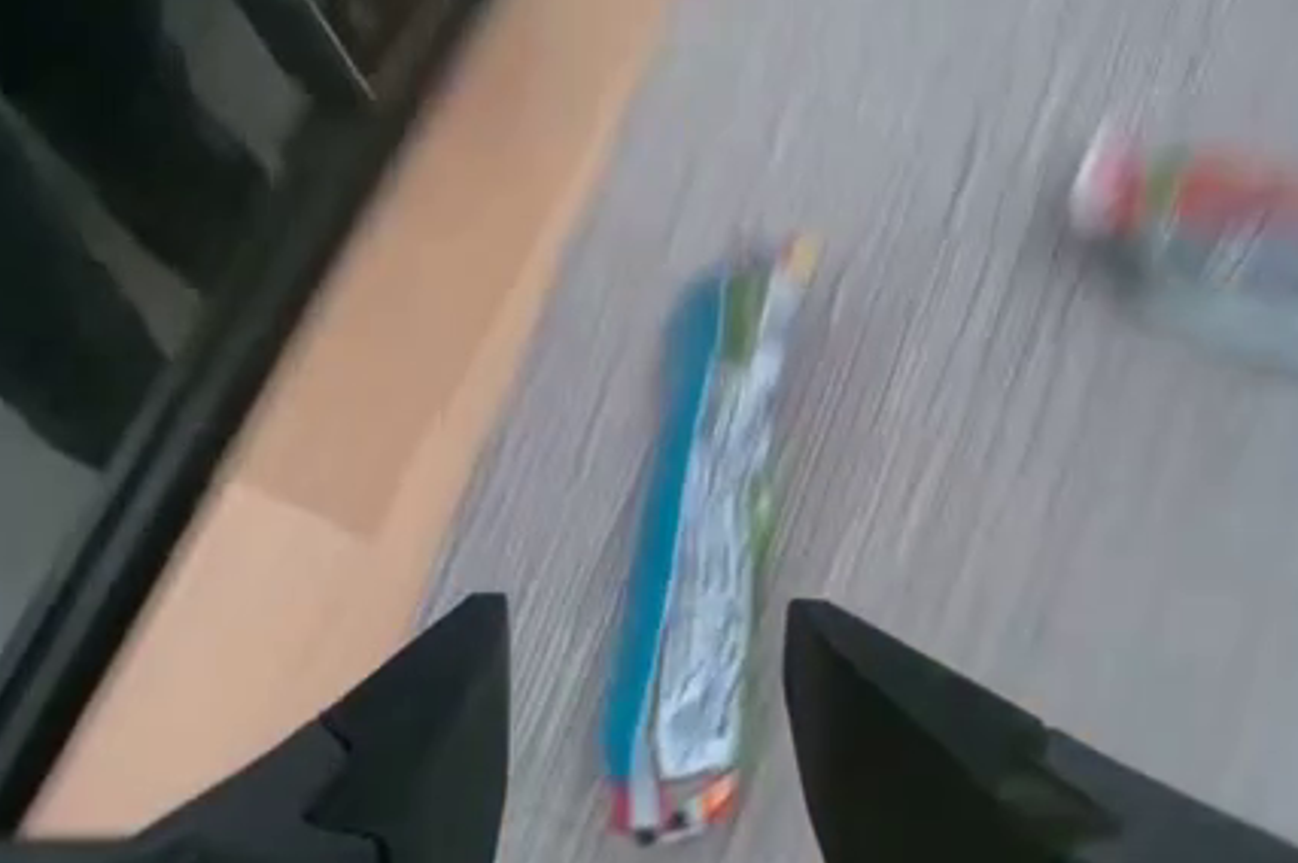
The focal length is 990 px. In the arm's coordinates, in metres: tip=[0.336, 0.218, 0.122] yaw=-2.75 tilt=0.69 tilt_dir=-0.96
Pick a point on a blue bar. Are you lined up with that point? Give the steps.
Blue bar: pixel (700, 569)
Going straight down, the gripper lands at: (698, 727)
Offset right in the image ≈ 0.002 m
Offset up in the image ≈ 0.033 m
Image right, in the arm's axes = (cos(yaw), sin(yaw)) = (cos(-2.75), sin(-2.75)) = (-0.924, -0.382)
Image up, in the arm's axes = (-sin(yaw), cos(yaw)) = (0.382, -0.924)
Move = offset right × image right + offset up × image up = 0.002 × (-0.924, -0.382) + 0.033 × (0.382, -0.924) = (0.011, -0.031) m
New position = tip + move = (0.336, 0.218) + (0.011, -0.031) = (0.347, 0.187) m
Distance to move = √(0.011² + (-0.031)²) = 0.033 m
Lined up (within 0.02 m)? 0.033 ≥ 0.02, so no
